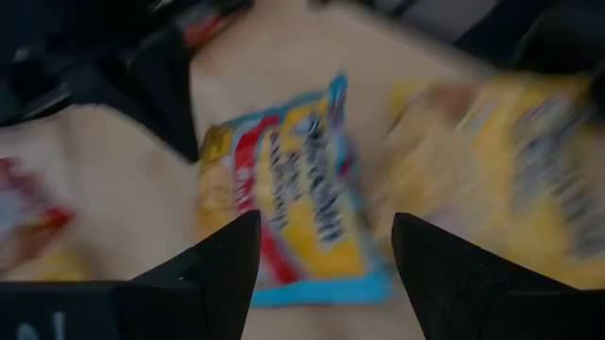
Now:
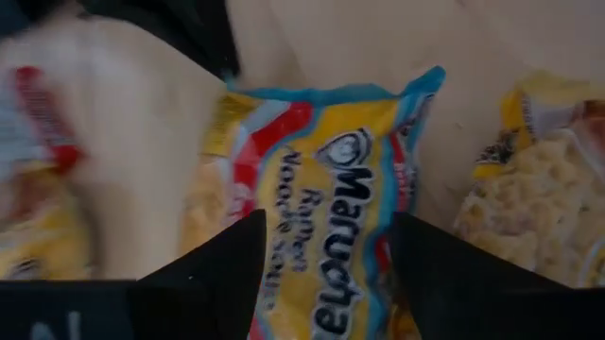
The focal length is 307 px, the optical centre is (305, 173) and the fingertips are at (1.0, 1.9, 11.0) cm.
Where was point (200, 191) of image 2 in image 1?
[212, 184]
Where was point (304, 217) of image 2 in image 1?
[292, 166]
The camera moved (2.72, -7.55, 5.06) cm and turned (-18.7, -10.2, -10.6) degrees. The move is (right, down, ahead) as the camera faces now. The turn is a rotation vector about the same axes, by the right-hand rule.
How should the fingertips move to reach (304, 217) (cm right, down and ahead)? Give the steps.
Same point in image 1: (292, 166)
Lens distortion: small
With the camera's turn undone = (292, 166) rotated by (18.7, 10.2, 10.6) degrees = (360, 64)
Disparity in y = 64 - 217 = -153 px
Pixels from centre = 64 - 173 = -109 px
Depth = (focal length * move down - pixels from centre * move ahead) / disparity = (307 * (-7.55) - (-109) * 5.06) / (-153) = (-2317.85 - (-551.54)) / (-153) = -1766.31 / (-153) = 11.5 cm
Right of the camera = (x - centre x) * depth / focal length = (304 - 305) * 11.5 / 307 = 0.0 cm
Down from the camera = (y - centre y) * depth / focal length = (217 - 173) * 11.5 / 307 = 1.6 cm
Offset = (right, down, depth) - fingertips = (0.0, 1.6, 11.5) - (1.0, 1.9, 11.0) = (-1.0, -0.3, 0.5) cm
Would closing now pinch that exact spot? maybe
